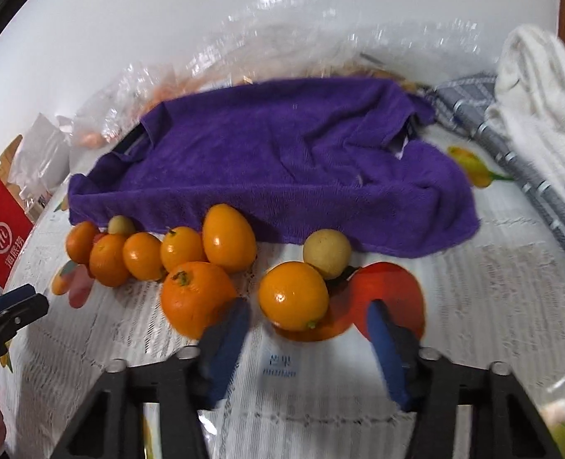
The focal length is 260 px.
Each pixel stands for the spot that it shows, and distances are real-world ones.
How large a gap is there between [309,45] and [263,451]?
39.3 centimetres

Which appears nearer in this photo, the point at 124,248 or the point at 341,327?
the point at 341,327

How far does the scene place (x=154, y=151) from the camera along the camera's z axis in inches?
11.05

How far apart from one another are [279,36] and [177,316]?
0.367m

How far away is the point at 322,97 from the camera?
269 mm

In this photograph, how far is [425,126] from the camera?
23.1 centimetres

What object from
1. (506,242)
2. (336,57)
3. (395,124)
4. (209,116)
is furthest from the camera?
(209,116)

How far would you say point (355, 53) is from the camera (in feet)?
0.796

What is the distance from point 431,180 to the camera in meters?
0.122

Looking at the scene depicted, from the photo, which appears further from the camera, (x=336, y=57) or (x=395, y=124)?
(x=336, y=57)

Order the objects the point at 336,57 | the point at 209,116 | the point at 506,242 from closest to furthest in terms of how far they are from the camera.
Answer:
the point at 506,242 → the point at 336,57 → the point at 209,116

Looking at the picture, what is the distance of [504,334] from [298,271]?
0.123 metres

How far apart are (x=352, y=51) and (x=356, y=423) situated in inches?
13.28

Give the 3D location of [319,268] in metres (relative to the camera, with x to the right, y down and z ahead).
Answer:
(0.018, 0.019, 0.126)

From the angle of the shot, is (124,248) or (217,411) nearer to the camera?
(217,411)

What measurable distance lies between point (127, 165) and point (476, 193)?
365 mm

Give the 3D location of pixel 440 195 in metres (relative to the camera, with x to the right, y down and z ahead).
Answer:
(0.086, -0.020, 0.121)

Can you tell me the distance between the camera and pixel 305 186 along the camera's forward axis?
137mm

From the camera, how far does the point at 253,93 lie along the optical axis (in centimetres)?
28.8

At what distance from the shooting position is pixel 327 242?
13.0 centimetres

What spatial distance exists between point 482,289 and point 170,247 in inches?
7.34

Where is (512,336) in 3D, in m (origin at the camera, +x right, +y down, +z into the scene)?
(0.127, 0.059, 0.090)

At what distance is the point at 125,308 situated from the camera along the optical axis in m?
0.152
